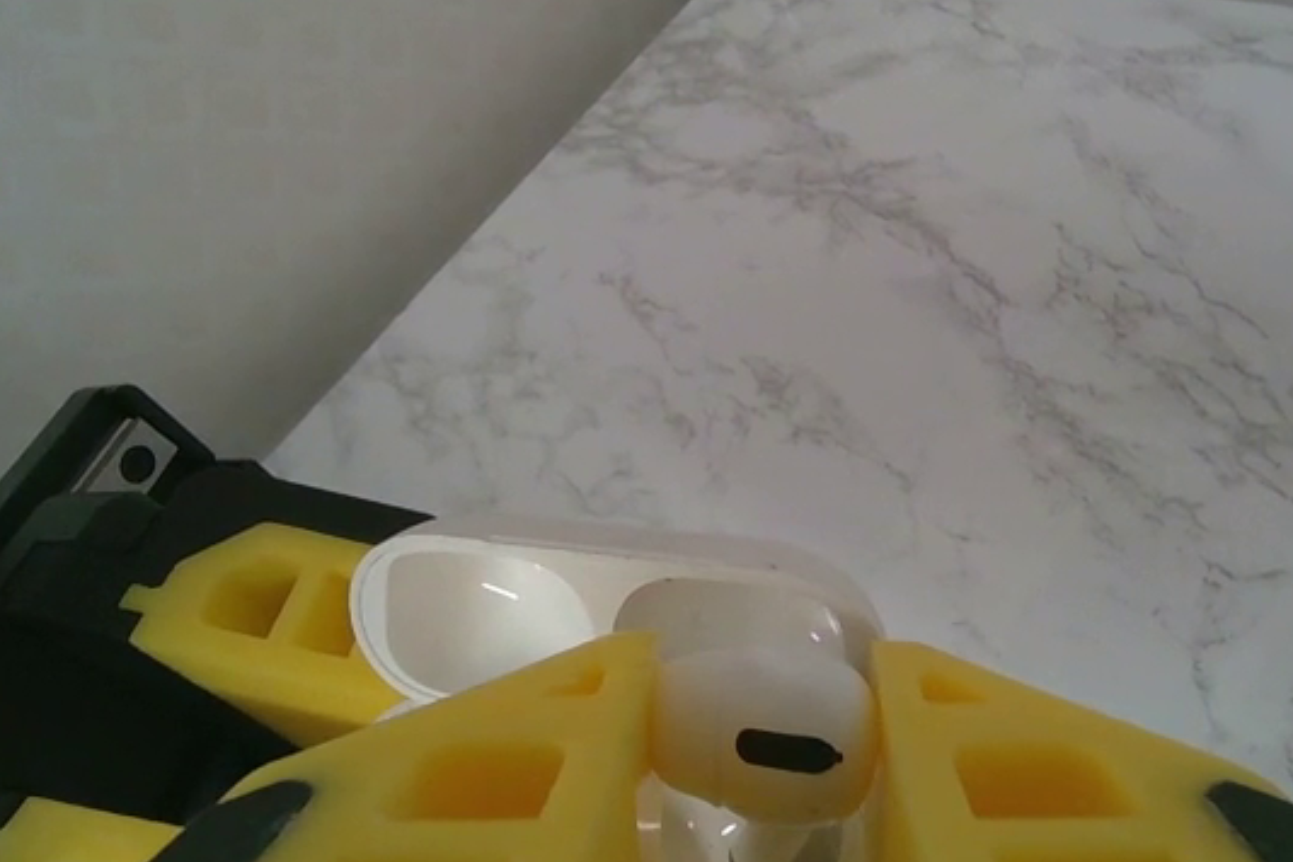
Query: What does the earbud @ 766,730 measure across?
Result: 1.7 centimetres.
